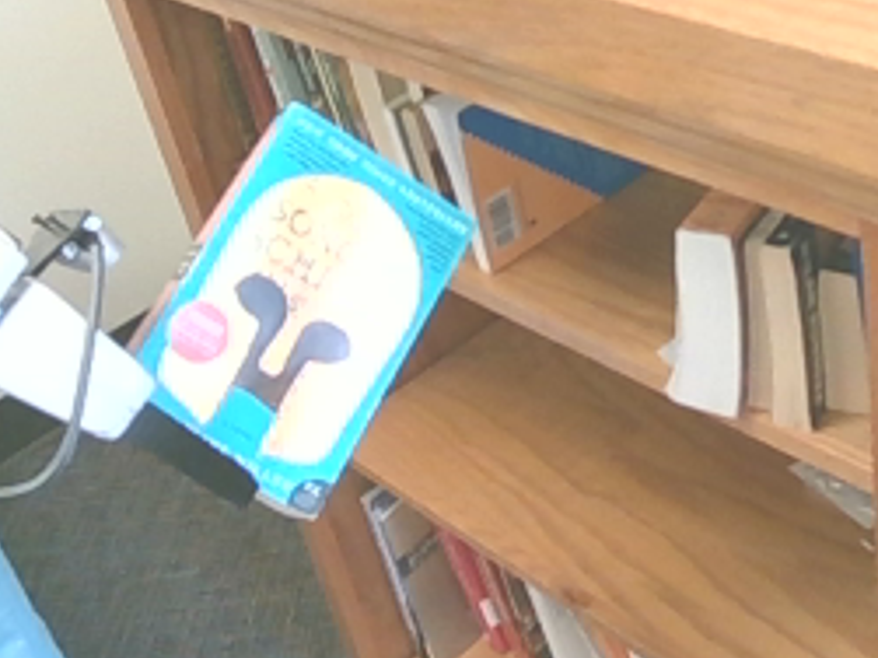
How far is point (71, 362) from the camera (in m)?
0.632
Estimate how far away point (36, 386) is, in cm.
62.5
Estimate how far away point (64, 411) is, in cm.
63.0
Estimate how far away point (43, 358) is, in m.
0.627
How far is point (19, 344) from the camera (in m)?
0.625
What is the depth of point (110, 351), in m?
0.640
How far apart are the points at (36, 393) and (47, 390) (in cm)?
0.5
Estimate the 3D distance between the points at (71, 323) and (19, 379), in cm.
3.3
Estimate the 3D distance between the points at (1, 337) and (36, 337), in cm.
1.5
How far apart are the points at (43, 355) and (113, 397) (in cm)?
3.7
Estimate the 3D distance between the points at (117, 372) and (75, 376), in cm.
1.9
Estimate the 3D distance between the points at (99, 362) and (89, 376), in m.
0.008
